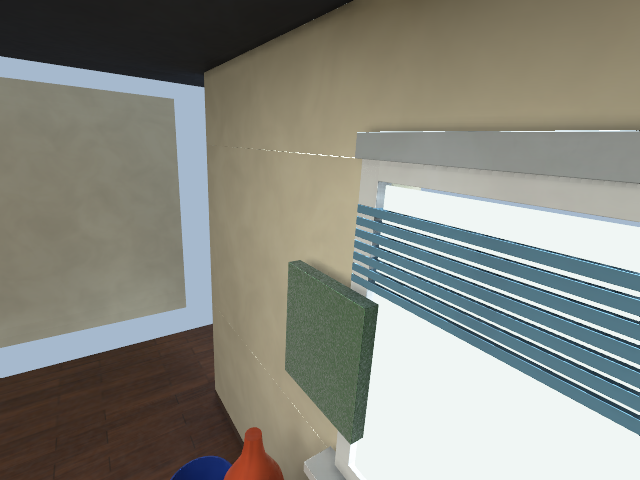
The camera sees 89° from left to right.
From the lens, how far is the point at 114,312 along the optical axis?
4.018 meters

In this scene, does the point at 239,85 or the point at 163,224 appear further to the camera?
the point at 163,224

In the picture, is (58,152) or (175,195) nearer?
(58,152)

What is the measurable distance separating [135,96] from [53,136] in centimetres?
90.1

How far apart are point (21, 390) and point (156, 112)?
119.75 inches

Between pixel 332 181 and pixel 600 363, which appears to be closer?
pixel 600 363

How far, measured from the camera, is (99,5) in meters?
1.190

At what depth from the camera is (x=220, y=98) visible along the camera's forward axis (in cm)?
205.0

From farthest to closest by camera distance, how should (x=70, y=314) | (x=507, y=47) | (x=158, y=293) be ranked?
(x=158, y=293) > (x=70, y=314) > (x=507, y=47)

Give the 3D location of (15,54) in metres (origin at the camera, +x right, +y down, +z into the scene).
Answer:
(-1.916, -1.167, 2.043)

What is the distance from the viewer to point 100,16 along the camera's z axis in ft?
4.263

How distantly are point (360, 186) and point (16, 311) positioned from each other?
424.9 centimetres

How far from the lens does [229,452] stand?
2449 millimetres

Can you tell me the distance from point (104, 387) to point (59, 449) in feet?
2.111

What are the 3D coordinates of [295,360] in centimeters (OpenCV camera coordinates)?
(-10.6, 52.1, 140.5)

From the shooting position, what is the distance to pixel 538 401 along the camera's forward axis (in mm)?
685

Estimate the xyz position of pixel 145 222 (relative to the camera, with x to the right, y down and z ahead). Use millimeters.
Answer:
(-2129, -214, 3962)

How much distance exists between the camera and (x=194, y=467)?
2062 millimetres

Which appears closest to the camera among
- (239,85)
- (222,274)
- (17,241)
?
(239,85)

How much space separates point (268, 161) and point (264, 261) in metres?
0.539

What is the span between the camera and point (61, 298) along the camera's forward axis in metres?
3.663

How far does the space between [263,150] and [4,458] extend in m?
2.874

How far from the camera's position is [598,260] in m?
0.576
